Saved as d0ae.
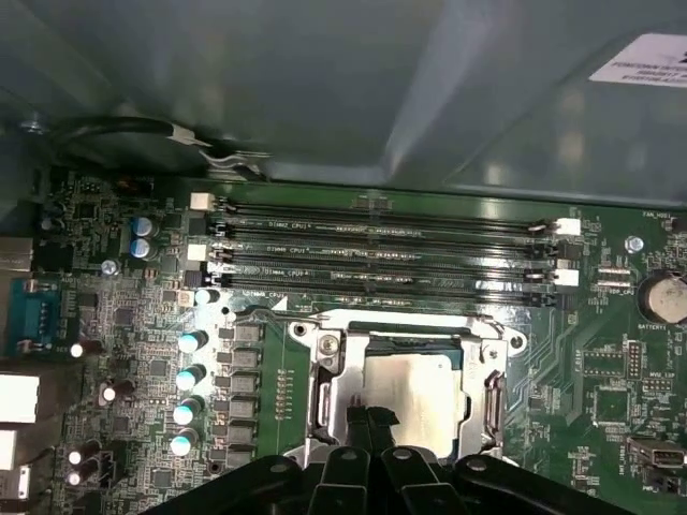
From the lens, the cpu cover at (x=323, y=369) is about 17.9 centimeters away.
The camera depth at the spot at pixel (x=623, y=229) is 18.9 centimeters.
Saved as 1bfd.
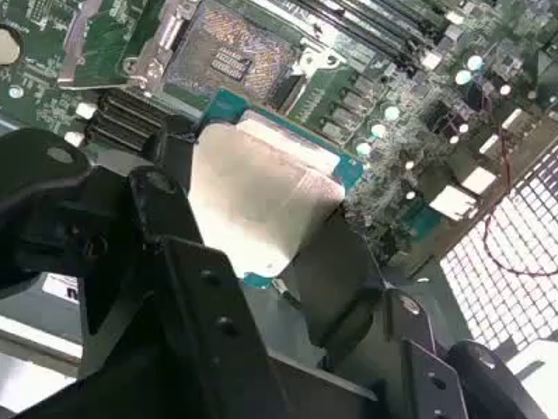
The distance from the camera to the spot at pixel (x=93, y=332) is 9.9 centimeters.
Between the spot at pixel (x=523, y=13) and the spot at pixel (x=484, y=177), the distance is 8.7 centimeters.
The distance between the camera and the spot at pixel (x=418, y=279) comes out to 35.3 centimeters.
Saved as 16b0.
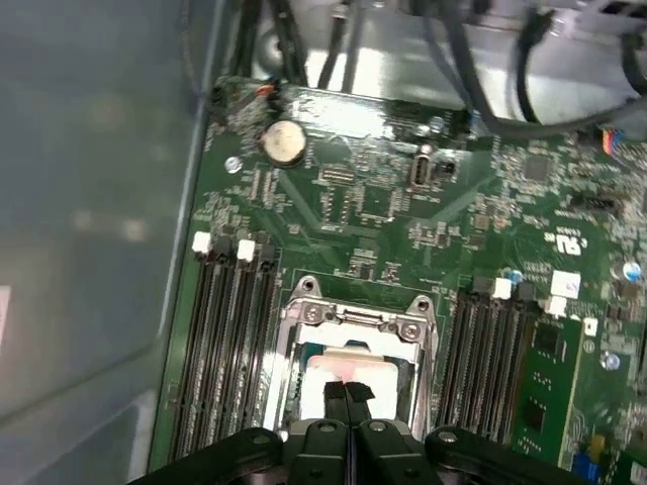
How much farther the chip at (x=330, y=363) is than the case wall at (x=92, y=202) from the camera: 6.4 centimeters.
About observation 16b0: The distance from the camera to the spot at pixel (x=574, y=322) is 16.1 centimeters.
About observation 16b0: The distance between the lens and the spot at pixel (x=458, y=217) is 19.4 centimeters.
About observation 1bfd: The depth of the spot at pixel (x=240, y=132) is 13.6 centimeters.
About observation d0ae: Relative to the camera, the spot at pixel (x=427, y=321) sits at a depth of 18.2 centimeters.
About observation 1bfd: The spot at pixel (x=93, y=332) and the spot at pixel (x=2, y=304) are 13.6 centimeters apart.
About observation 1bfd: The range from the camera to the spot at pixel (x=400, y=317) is 11.5 centimeters.
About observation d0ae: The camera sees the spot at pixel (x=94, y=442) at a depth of 17.5 centimeters.
